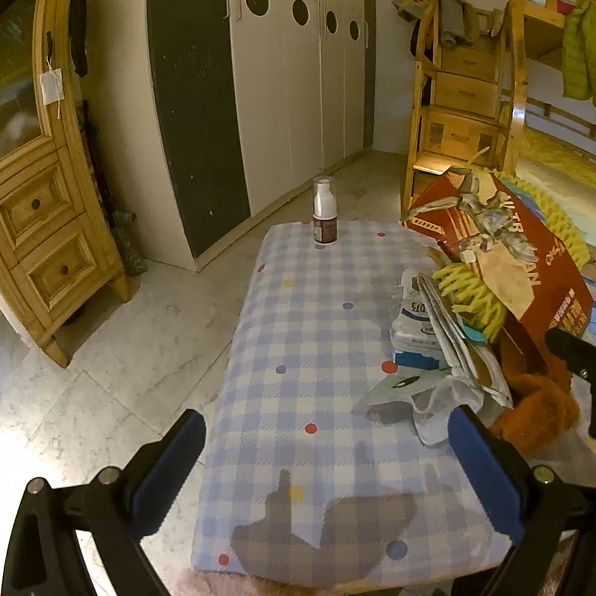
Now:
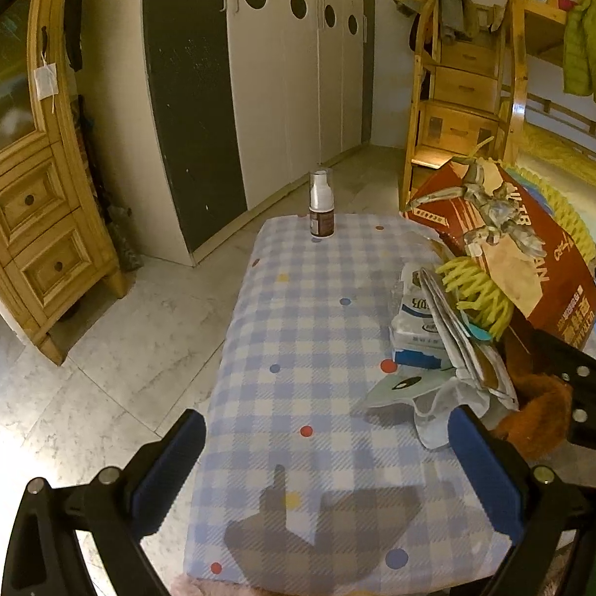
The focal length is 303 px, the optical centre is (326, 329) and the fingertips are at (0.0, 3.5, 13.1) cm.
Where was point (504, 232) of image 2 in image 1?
[497, 239]
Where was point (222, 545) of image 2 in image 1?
[229, 537]
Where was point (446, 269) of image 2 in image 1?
[442, 274]
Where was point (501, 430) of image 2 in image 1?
[496, 427]
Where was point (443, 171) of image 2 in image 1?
[440, 181]
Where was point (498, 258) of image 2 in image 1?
[491, 264]
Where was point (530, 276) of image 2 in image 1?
[522, 281]
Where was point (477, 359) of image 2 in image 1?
[471, 359]
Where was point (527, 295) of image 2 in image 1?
[519, 299]
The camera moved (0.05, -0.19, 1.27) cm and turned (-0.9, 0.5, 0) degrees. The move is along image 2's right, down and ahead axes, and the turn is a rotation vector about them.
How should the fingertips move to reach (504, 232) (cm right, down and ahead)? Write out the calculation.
In image 1: (497, 239)
Lens distortion: too large to triangulate
Depth ≈ 16.3 cm
Right of the camera ≈ 11.4 cm
Down from the camera ≈ -6.3 cm
Offset = (right, down, depth) - fingertips = (11.4, -6.3, 16.3) - (0.0, 3.5, 13.1) = (11.4, -9.8, 3.2) cm
Is that point where the fingertips would close? no
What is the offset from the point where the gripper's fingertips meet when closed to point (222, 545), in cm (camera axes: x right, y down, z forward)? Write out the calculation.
In image 1: (229, 537)
Lens distortion: too large to triangulate
Depth ≈ 15.8 cm
Right of the camera ≈ -7.0 cm
Down from the camera ≈ 14.6 cm
Offset = (right, down, depth) - fingertips = (-7.0, 14.6, 15.8) - (0.0, 3.5, 13.1) = (-7.0, 11.1, 2.7) cm
Is that point where the fingertips would close? no
